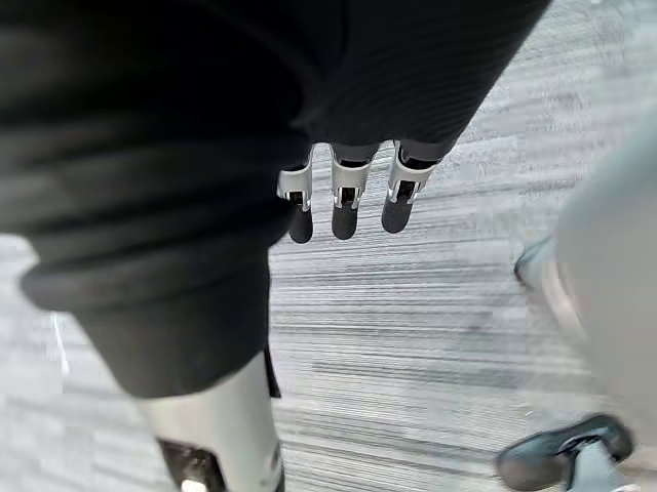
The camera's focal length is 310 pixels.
Operator: Out of the surface at (x=339, y=441) and the surface at (x=256, y=435), which is closer in?
Robot: surface at (x=256, y=435)
Operator: Quick one: depth of the surface at (x=42, y=63)? I need it in cm.
Robot: 3.7
Operator: Looking at this photo, what's the depth of the surface at (x=255, y=304)? I need it in cm.
Robot: 6.6
Operator: Which is nearer to the camera, would you say: the surface at (x=111, y=303) or the surface at (x=479, y=224)?
Robot: surface at (x=111, y=303)
Operator: what depth is the surface at (x=144, y=227) at
I need it in cm.
Robot: 5.0
Operator: how far between the surface at (x=42, y=63) and the surface at (x=144, y=227)
I need it in cm.
Robot: 2.4
